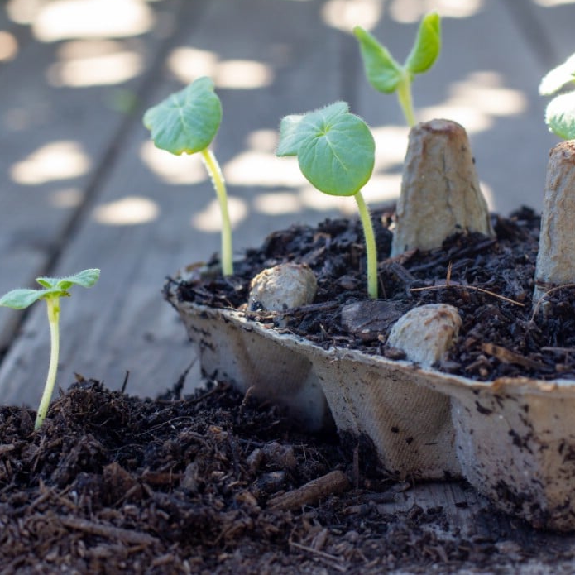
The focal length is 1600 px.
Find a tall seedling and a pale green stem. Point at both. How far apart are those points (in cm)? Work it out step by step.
Tall seedling: at (194, 136), depth ≈ 48.9 cm
Pale green stem: at (51, 359), depth ≈ 48.0 cm
Difference in the image plane ≈ 8.0 cm
Depth difference = 48.9 − 48.0 = 0.9 cm
Total distance = √(difference in the image plane² + depth difference²) = √(8.0² + 0.9²) = 8.1 cm
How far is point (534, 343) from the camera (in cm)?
45.3
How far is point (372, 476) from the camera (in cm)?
48.6
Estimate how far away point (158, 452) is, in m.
0.463
